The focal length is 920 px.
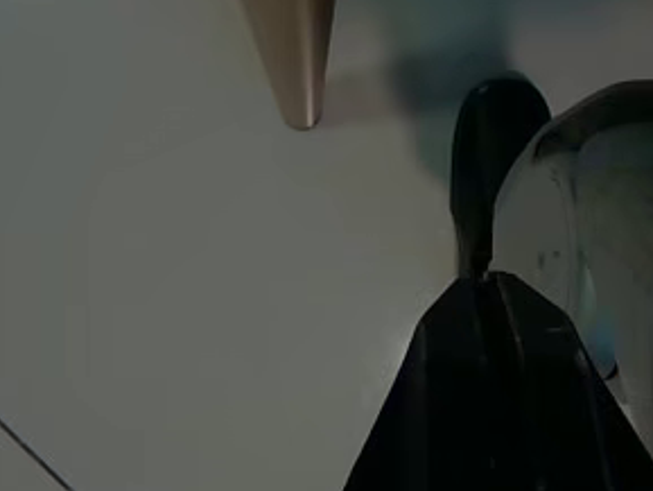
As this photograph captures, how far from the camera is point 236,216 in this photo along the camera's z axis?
63.8 cm

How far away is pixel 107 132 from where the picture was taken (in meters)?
0.63

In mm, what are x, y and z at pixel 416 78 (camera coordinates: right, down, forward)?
(60, -111, 604)

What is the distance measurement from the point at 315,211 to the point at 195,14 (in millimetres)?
151

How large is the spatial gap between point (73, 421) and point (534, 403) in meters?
0.65

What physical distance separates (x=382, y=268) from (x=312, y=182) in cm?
7.7

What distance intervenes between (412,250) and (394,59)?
13.1 cm

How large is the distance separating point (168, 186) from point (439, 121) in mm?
188

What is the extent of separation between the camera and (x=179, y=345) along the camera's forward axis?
66.8cm

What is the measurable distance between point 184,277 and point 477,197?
0.21 m

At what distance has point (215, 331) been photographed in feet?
2.17

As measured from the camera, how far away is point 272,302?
25.77 inches

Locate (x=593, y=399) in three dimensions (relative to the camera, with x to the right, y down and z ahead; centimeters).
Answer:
(2.4, 1.4, 8.1)

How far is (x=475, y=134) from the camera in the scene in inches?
23.56

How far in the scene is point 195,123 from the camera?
0.62m

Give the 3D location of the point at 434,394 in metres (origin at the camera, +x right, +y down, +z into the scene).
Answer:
(0.010, 0.013, 0.083)

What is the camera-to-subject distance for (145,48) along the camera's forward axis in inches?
24.05

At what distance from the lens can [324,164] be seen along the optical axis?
62.4 cm
